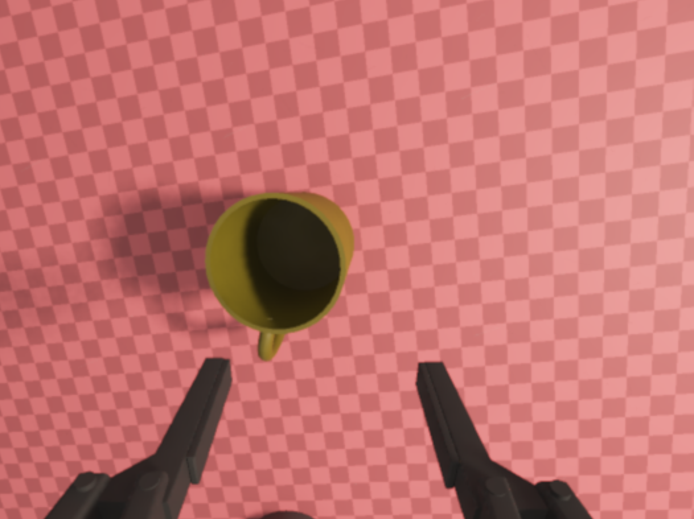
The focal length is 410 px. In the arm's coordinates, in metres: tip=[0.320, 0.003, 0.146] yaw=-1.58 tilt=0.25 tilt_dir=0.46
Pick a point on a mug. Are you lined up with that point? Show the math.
Mug: pixel (279, 263)
Where the gripper would land: (352, 267)
Offset right in the picture ≈ -0.061 m
Offset up in the picture ≈ 0.002 m
Picture right, in the arm's axes = (cos(yaw), sin(yaw)) = (cos(-1.58), sin(-1.58)) = (-0.009, -1.000)
Picture up, in the arm's axes = (-sin(yaw), cos(yaw)) = (1.000, -0.009)
Move = offset right × picture right + offset up × picture up = -0.061 × (-0.009, -1.000) + 0.002 × (1.000, -0.009) = (0.003, 0.061) m
Target = tip + move = (0.320, 0.003) + (0.003, 0.061) = (0.323, 0.064) m
Length of the move = √(0.003² + 0.061²) = 0.061 m
Lined up (within 0.02 m)? 0.061 ≥ 0.02, so no
